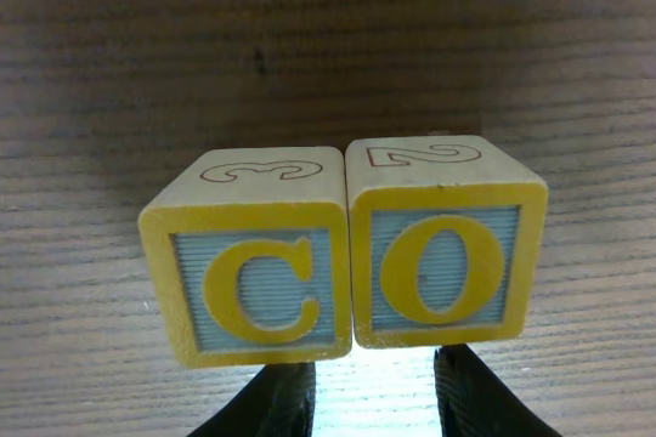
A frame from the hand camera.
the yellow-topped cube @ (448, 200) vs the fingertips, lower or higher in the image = Higher
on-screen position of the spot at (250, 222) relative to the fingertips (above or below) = Above
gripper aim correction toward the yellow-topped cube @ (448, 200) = Right by 12 mm / up by 49 mm
